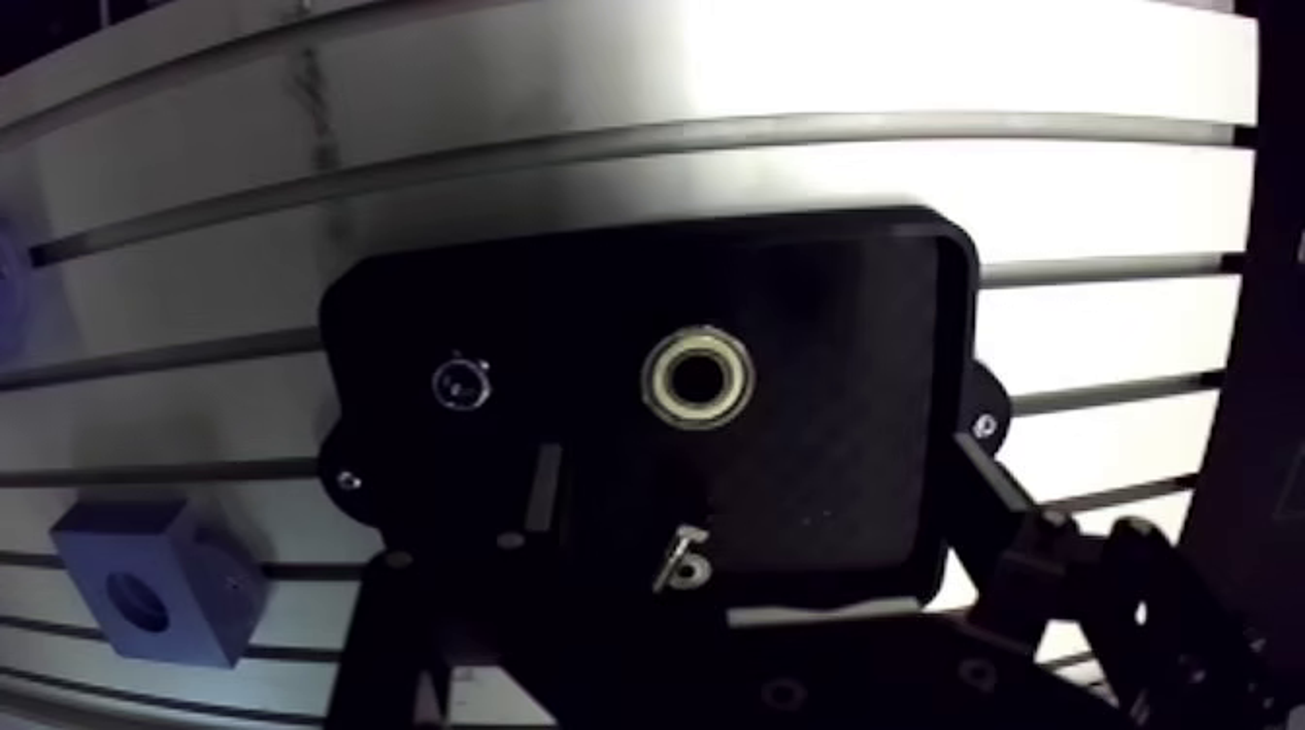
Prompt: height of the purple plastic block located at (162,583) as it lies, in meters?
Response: 0.025

